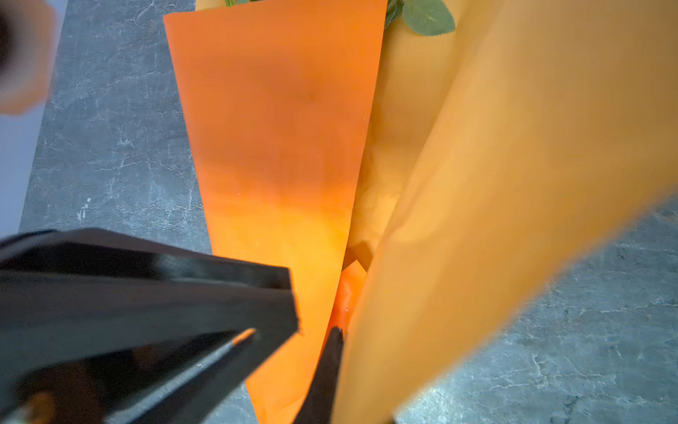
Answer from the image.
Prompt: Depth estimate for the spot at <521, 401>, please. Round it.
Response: Looks like 0.19m.

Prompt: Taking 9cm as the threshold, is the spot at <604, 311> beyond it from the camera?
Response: yes

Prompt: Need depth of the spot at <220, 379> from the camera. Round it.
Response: Approximately 0.08m.

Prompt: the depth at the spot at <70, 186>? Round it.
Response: Approximately 0.37m.

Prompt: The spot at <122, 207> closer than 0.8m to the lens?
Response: yes

